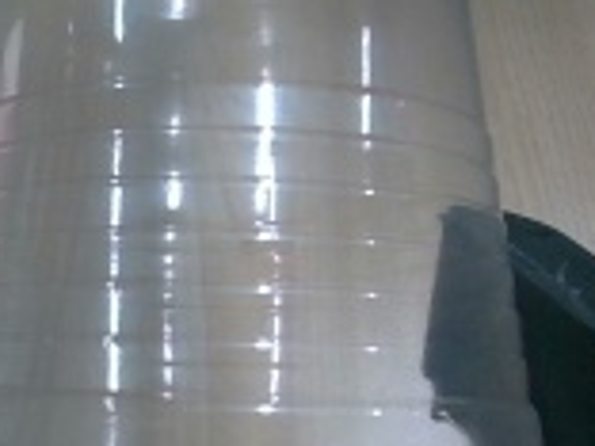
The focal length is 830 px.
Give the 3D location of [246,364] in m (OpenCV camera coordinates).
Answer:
(-0.004, 0.011, 0.063)

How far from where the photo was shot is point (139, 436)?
6.1 cm

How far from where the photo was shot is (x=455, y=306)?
0.071m

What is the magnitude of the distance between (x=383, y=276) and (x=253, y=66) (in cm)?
2.0

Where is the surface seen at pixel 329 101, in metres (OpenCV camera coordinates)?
(0.002, -0.010, 0.070)

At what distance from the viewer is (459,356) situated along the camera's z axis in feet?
0.229

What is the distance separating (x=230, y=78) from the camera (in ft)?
0.223

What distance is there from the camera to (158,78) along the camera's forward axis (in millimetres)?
67

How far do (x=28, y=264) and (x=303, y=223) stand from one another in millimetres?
22

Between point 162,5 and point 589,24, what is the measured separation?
0.231m

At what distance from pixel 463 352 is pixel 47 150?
0.037 meters

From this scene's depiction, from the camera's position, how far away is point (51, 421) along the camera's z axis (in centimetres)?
6.2

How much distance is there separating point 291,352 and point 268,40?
26 millimetres

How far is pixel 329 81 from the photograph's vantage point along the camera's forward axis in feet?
0.233

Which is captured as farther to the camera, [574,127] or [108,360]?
[574,127]

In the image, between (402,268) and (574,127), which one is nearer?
(402,268)

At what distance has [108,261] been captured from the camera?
0.063 m

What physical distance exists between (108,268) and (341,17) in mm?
30

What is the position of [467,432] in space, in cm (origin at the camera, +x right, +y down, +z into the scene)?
(1.3, 1.6, 6.9)

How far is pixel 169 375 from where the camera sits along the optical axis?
0.062 meters

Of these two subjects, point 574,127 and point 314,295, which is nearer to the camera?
point 314,295
